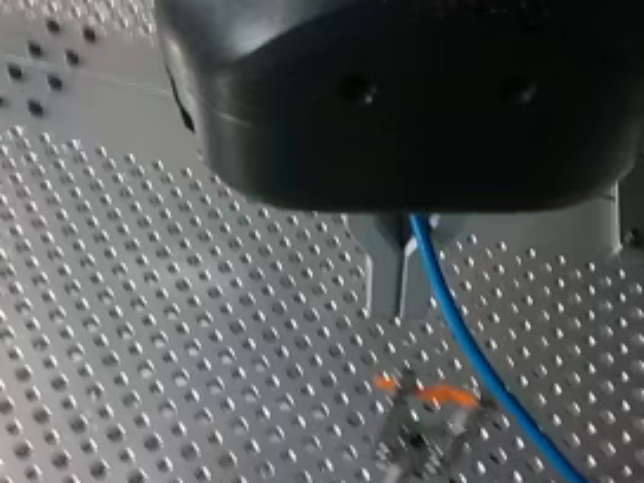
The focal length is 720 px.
nearer the camera? the spot at pixel (147, 358) or the spot at pixel (263, 221)
(A) the spot at pixel (263, 221)
(B) the spot at pixel (147, 358)
Answer: B
Is the spot at pixel (24, 178) farther from the camera than the spot at pixel (124, 34)?
(A) No
(B) Yes
Answer: A
The spot at pixel (72, 368) is how far from the spot at pixel (640, 221)?
(A) 8 inches
(B) 2 inches
(C) 5 inches
(D) 15 inches
Answer: D
What's the depth to the spot at pixel (640, 221)?
(A) 20 inches
(B) 9 inches
Answer: A
How far apart are the spot at pixel (263, 221) and the spot at pixel (147, 358) in real space, point to point? In inches, please.
Answer: 5 inches.
Taking depth into account, what's the distance between the spot at pixel (124, 34) and the spot at pixel (24, 178)?
(A) 13 inches
(B) 6 inches
(C) 3 inches
(D) 27 inches
Answer: B
